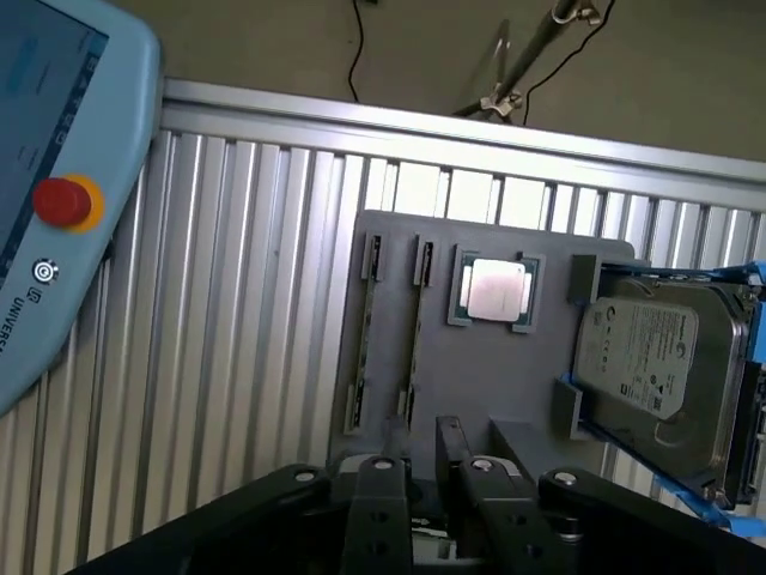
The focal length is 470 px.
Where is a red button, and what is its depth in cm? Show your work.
Location: (60, 200)
Opposite edges: (62, 179), (62, 227)
Span in the image = 227 − 179 = 48 px
Physical span ≈ 2.9 cm
Distance = focal length × physical span / span in the image = 470 × 2.9 / 48 = 28.4 cm
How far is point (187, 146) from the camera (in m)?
0.342
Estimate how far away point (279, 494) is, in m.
0.094
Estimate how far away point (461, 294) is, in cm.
33.4
